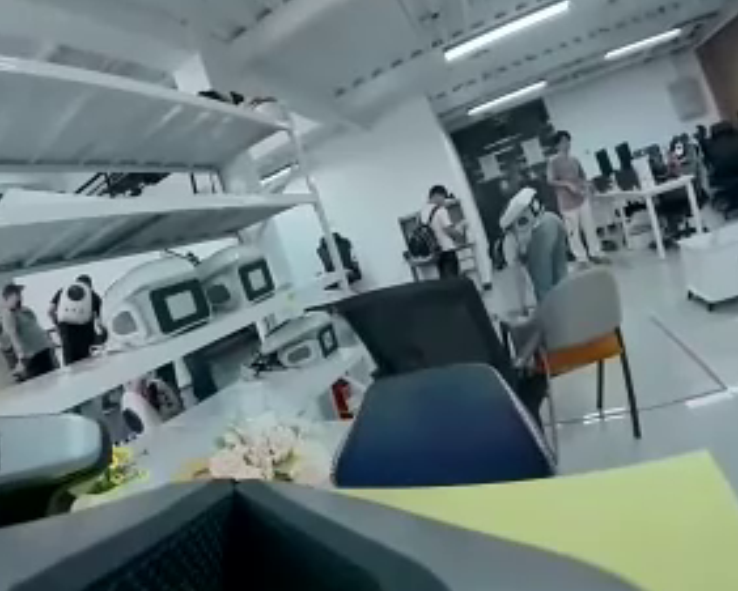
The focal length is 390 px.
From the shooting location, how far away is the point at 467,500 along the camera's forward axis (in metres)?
0.517

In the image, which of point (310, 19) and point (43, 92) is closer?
point (43, 92)

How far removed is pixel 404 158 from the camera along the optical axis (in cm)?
510.0

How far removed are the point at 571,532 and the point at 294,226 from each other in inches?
224.69

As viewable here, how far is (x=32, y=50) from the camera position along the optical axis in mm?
1975

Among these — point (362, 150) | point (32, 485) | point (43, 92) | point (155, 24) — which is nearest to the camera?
point (32, 485)

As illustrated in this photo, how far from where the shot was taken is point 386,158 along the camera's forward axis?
16.866 feet

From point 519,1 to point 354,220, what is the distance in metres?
3.211

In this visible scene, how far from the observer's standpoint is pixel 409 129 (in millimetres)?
4997

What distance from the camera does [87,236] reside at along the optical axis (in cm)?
105.7

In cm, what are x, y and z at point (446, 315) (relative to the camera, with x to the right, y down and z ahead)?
(21.7, 5.5, 115.7)

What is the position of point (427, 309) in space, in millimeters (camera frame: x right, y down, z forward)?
(167, 40, 1164)

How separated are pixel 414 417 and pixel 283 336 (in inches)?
48.36

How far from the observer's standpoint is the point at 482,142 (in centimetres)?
551.8

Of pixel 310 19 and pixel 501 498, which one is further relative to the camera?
pixel 310 19

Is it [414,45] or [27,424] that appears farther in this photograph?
[414,45]

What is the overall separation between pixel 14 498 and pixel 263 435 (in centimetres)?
35.8

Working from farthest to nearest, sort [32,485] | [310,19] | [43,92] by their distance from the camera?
[310,19]
[43,92]
[32,485]

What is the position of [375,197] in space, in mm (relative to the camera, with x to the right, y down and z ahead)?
(115, -1294, 5295)

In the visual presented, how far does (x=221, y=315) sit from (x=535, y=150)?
5.273 m

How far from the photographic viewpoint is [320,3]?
7.652ft

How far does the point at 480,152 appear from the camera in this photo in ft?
18.233

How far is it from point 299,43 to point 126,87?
2513mm
